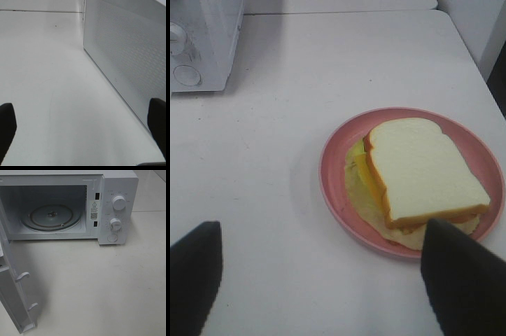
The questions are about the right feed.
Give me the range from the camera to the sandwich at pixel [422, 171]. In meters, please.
0.374 m
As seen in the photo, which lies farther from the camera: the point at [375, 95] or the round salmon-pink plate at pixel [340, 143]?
The point at [375, 95]
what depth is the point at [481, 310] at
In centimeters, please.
8.7 cm
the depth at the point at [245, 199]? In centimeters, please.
41.0 cm
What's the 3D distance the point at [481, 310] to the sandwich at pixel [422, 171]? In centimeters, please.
29.4 cm
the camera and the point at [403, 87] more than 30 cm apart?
Yes
